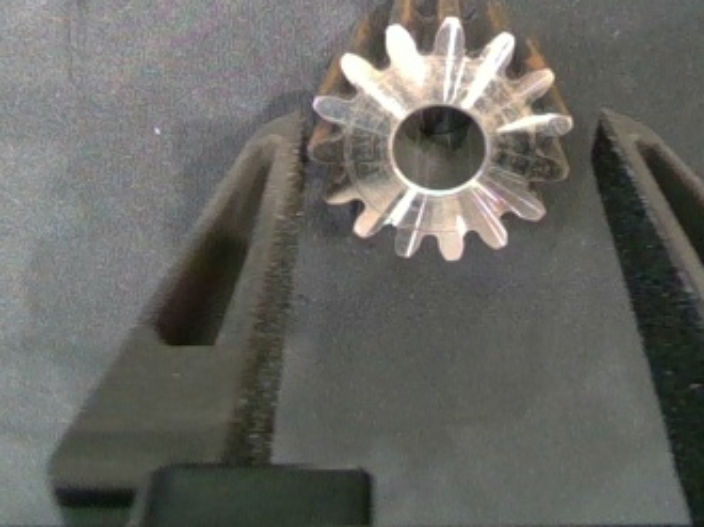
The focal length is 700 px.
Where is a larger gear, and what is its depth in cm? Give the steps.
Location: (440, 107)
Endpoints: (356, 54), (519, 217)
Size in the image = √((519 - 356)² + (217 - 54)²) = 231 px
True size ≈ 3.8 cm
Depth = focal length × true size / size in the image = 700 × 3.8 / 231 = 11.5 cm
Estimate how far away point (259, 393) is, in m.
0.074
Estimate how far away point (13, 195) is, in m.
0.149
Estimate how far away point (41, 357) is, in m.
0.168
